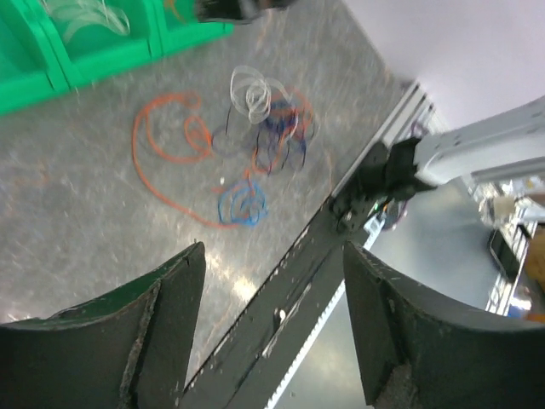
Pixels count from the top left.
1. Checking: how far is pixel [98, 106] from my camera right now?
~41.4 cm
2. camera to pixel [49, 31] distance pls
~32.8 cm
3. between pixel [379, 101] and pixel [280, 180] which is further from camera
pixel [379, 101]
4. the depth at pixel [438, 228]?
~73.2 cm
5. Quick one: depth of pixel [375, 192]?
~58.3 cm
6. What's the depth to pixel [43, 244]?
~36.8 cm
